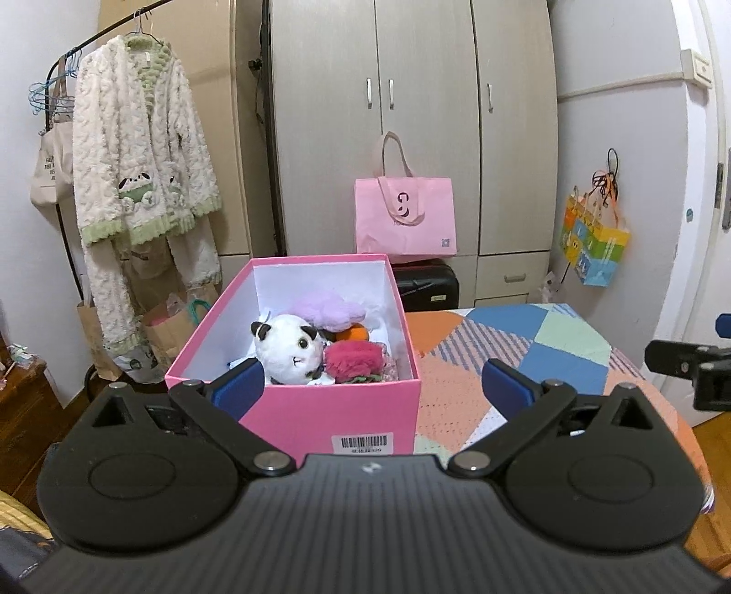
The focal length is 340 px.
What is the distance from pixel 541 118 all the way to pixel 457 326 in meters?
1.026

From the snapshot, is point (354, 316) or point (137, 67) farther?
point (137, 67)

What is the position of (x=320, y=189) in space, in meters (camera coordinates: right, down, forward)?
(-0.162, -0.309, 1.112)

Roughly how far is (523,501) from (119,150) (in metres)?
1.034

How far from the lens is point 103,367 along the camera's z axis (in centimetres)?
109.7

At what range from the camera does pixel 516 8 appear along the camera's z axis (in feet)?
2.917

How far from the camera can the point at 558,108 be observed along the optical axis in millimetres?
1107

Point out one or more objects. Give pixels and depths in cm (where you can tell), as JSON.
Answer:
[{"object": "orange toy", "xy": [352, 333]}, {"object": "white panda plush", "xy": [286, 349], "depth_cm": 31.9}, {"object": "lilac plush", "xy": [327, 311], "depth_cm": 40.2}, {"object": "fluffy robe", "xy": [141, 160], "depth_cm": 75.9}, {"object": "patchwork-covered table", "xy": [462, 392], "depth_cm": 37.4}, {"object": "magenta fluffy toy", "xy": [357, 359], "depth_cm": 33.4}]

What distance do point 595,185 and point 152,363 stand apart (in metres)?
1.659

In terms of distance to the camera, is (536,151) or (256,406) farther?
(536,151)

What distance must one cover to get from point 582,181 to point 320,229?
0.968m

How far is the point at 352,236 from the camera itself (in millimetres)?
1182

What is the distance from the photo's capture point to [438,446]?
301mm

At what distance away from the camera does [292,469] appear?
0.056m

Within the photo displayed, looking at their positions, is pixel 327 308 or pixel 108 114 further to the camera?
pixel 108 114

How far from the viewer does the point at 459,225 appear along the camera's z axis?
1207 mm

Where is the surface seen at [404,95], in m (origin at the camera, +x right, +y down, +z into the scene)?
(0.116, -0.619, 1.015)

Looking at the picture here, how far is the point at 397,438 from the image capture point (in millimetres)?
256
